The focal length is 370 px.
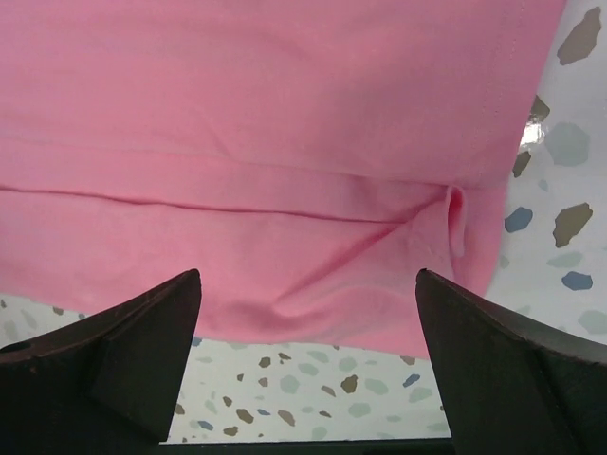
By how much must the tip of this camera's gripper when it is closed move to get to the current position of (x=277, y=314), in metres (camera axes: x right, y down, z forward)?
(-0.023, 0.040, 0.119)

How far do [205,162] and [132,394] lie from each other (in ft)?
0.531

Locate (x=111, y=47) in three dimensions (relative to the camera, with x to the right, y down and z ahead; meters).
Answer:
(-0.114, -0.106, 0.210)

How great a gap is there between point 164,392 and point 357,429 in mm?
238

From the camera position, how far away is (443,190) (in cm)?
20.2

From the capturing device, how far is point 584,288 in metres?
0.208

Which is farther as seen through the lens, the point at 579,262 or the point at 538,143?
the point at 579,262

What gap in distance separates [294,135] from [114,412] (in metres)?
0.161

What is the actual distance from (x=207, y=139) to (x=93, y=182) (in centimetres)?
9.7

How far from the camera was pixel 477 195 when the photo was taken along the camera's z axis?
19.9 centimetres

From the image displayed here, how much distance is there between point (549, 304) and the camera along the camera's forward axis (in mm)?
217

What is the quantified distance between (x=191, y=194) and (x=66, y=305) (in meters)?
0.179

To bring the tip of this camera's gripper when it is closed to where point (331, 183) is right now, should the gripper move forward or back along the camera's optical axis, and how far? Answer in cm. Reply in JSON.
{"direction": "forward", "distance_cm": 6.6}

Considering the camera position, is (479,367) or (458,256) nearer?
(479,367)

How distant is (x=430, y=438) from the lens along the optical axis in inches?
11.38

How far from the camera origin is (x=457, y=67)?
175 mm

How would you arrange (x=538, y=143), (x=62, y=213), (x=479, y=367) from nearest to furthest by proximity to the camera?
(x=479, y=367)
(x=538, y=143)
(x=62, y=213)

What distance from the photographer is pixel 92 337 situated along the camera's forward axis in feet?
0.257

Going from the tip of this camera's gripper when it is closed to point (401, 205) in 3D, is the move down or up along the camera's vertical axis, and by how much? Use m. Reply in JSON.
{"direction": "up", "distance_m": 0.034}

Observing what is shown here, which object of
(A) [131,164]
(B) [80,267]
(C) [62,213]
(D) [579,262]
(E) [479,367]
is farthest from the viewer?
(B) [80,267]

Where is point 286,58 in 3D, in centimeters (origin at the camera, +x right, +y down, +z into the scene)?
(-1.2, -9.0, 19.1)

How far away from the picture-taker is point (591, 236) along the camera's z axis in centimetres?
19.5

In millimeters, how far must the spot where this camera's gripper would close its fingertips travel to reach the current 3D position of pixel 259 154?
98

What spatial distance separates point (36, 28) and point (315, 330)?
0.255 meters

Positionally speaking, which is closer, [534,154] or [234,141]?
[534,154]

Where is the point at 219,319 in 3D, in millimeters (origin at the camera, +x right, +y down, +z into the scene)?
(-70, 66, 284)

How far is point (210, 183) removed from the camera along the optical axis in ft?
0.769
